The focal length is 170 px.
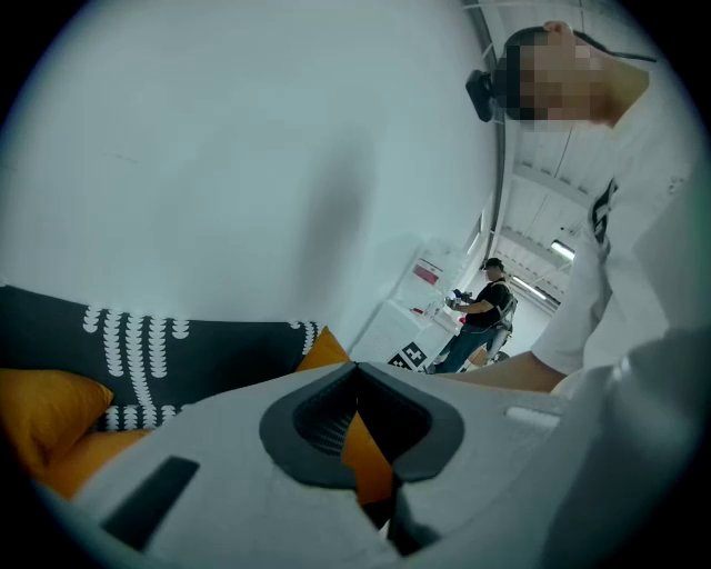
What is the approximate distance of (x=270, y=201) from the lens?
0.389m

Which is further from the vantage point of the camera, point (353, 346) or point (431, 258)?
point (353, 346)

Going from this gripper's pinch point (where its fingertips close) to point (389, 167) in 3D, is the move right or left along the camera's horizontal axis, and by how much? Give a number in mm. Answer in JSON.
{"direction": "right", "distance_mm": 123}

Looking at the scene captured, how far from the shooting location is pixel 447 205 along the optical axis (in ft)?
3.383

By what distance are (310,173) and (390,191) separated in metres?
0.363

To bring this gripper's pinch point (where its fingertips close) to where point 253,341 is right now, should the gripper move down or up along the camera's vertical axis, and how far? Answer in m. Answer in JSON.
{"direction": "down", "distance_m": 0.149}

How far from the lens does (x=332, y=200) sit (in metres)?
0.506

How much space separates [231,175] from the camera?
0.966 feet

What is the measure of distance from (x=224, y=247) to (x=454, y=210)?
1.463 m

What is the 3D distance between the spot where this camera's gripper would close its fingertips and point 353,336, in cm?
100.2

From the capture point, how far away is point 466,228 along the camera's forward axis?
157.4 centimetres

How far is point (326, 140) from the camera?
1.266 ft

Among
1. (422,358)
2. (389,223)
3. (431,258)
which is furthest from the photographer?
(431,258)

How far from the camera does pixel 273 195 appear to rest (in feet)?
1.263

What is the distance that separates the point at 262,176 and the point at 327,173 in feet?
0.615

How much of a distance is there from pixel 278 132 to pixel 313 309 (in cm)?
62.6

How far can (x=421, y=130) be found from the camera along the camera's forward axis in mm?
562

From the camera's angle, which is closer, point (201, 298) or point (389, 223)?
point (201, 298)

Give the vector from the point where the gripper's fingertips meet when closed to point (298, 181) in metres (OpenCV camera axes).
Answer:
(-0.165, -0.327, 0.297)

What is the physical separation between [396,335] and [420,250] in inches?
21.57

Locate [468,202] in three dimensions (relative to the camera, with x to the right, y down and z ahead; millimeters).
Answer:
(1028, -722, 1284)

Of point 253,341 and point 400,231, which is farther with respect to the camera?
point 400,231

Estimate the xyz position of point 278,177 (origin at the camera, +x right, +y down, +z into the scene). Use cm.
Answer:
(-19.8, -26.8, 36.8)

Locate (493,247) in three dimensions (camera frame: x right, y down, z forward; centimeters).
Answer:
(347.1, -86.6, 348.1)

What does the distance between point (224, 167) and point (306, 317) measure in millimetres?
592

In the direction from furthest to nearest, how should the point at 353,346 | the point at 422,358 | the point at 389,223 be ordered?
1. the point at 353,346
2. the point at 389,223
3. the point at 422,358

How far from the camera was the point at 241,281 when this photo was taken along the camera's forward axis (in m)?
0.440
